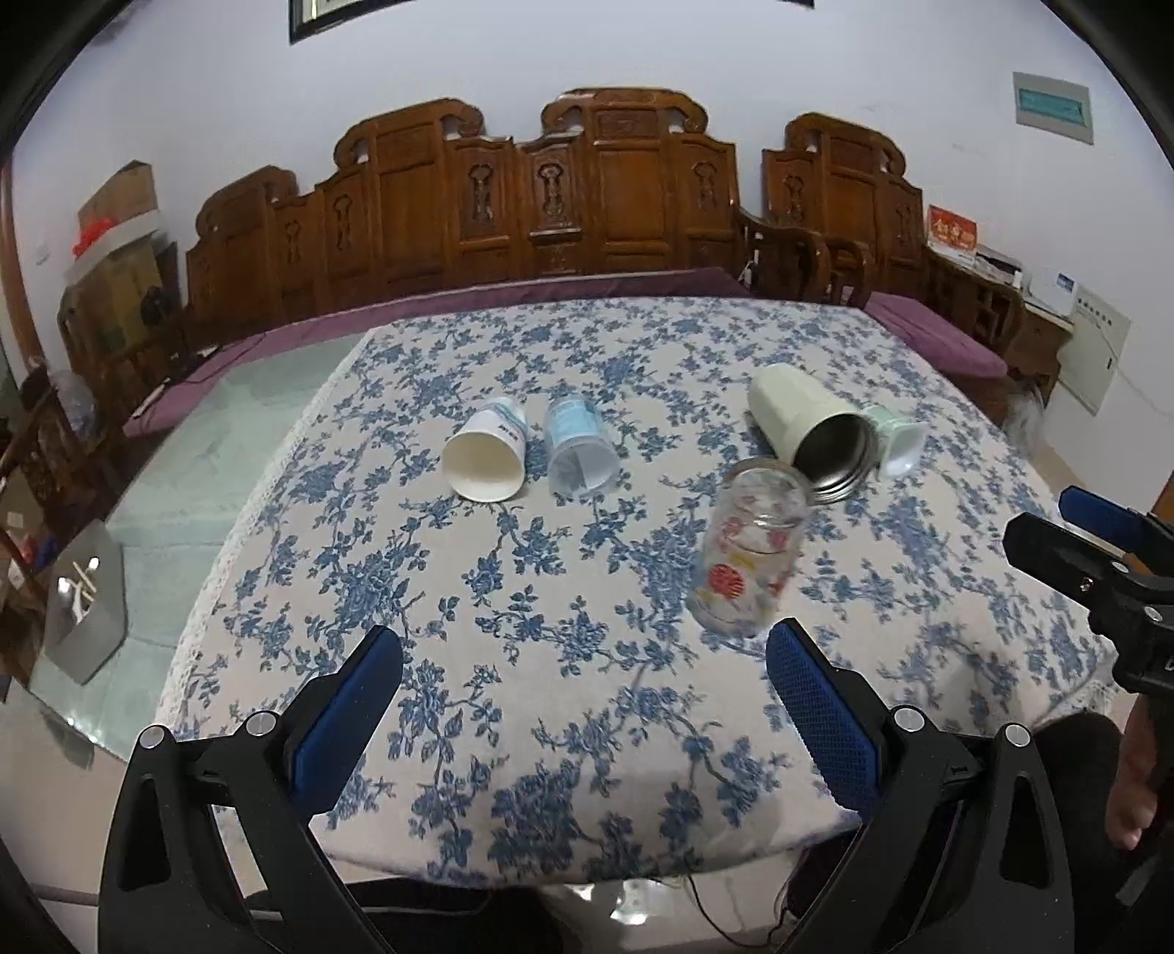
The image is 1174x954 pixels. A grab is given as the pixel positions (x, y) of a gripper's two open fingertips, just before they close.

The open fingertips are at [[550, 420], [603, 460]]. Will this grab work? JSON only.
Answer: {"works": false, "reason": "finger_hits_object"}

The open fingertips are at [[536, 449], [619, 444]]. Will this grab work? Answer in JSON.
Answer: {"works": true}

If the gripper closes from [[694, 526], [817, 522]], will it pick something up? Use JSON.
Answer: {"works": true}

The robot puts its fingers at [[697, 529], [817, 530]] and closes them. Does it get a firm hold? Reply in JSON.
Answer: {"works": true}

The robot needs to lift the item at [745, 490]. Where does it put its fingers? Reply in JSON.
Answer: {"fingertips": [[696, 511], [817, 550]]}

